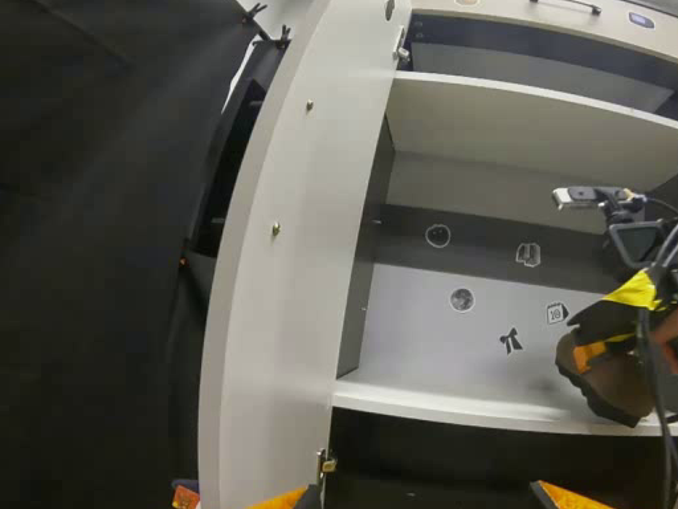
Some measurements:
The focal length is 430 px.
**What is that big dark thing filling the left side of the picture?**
A black sheet or curtain

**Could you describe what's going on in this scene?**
A pale cabinet stands open, with its door swung out and several small stickers, including a bow and a moon-like circle, on the surfaces inside. Some black equipment with cables and a yellow patch reaches in from the right. Black material covers much of the left side.

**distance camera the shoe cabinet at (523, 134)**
24.6 in

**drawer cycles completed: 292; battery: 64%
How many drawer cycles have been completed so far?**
So far, 292 drawer cycles have been completed.

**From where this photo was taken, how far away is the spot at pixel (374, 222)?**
27.1 in

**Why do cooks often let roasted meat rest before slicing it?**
Resting helps the meat hold on to more of its juices when it's cut.

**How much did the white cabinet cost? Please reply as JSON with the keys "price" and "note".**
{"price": null, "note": "The photo doesn't show what the cabinet cost."}

